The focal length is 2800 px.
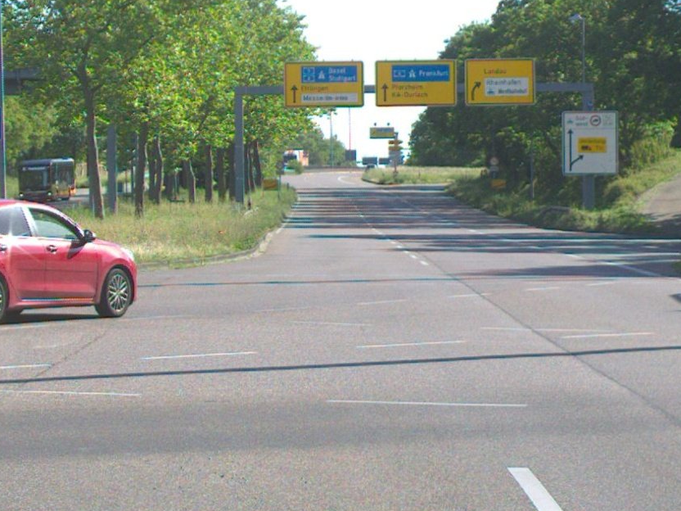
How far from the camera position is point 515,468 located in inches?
620

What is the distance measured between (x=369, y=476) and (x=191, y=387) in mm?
6303

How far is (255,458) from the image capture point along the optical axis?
640 inches

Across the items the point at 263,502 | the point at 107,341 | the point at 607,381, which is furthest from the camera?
the point at 107,341

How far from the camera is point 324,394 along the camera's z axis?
21.1m

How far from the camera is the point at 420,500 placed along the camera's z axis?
554 inches

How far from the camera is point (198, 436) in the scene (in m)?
17.7

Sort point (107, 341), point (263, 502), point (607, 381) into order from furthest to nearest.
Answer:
point (107, 341), point (607, 381), point (263, 502)

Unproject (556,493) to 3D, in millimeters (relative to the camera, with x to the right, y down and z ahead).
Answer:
(1111, 1217, 14479)

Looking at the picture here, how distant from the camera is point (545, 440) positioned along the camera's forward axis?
691 inches

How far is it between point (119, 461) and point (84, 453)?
61 centimetres

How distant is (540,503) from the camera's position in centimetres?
1400

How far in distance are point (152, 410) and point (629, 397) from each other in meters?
3.63

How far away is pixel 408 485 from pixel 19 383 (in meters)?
7.84

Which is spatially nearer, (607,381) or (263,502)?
(263,502)

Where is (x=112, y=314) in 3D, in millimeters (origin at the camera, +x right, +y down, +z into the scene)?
(-2713, 694, 33334)

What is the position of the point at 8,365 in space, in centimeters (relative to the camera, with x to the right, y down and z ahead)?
(-289, 95, 2437)

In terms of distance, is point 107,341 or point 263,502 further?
point 107,341

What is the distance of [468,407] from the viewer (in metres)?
19.9

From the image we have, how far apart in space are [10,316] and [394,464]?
1800 centimetres

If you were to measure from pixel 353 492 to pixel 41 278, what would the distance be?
18.0 m

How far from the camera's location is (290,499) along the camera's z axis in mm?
14200
